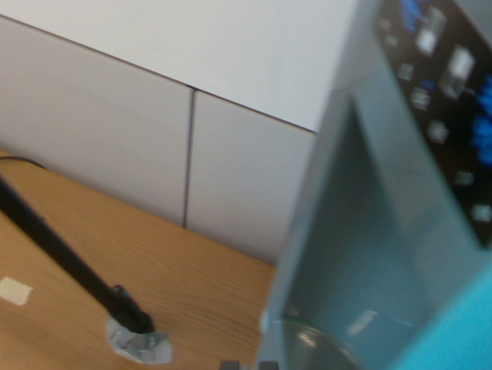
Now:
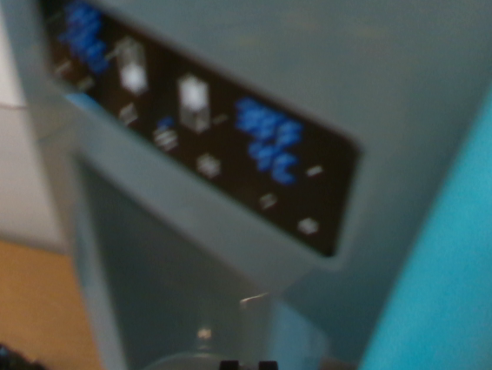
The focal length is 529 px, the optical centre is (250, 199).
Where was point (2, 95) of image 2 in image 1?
[156, 63]
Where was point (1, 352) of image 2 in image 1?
[123, 295]
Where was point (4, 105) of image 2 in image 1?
[155, 73]
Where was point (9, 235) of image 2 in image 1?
[116, 194]
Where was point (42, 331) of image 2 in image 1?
[144, 285]
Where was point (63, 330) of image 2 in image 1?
[163, 288]
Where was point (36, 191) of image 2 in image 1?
[156, 157]
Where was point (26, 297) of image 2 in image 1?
[132, 252]
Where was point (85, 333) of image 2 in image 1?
[183, 295]
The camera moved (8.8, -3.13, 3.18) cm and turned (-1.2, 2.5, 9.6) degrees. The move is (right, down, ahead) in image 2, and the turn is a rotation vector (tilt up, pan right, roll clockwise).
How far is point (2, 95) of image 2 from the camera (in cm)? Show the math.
Same point in image 1: (156, 63)
Lens distortion: small
Corrected for the turn = (156, 63) rotated by (1.2, -2.5, -9.6) degrees = (109, 70)
Shift in x = 109 - 2 = 107 px
Pixels from centre = 109 - 250 = -141 px
Depth = (focal length * move right - pixels from centre * move ahead) / shift = (529 * 8.8 - (-141) * 3.18) / 107 = (4655.2 - (-448.38)) / 107 = 5103.58 / 107 = 47.7 cm
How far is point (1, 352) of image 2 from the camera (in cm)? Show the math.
Same point in image 1: (123, 295)
Lens distortion: small
Corrected for the turn = (123, 295) rotated by (1.2, -2.5, -9.6) degrees = (116, 306)
Shift in x = 116 - 1 = 115 px
Pixels from centre = 116 - 250 = -134 px
Depth = (focal length * move right - pixels from centre * move ahead) / shift = (529 * 8.8 - (-134) * 3.18) / 115 = (4655.2 - (-426.12)) / 115 = 5081.32 / 115 = 44.2 cm
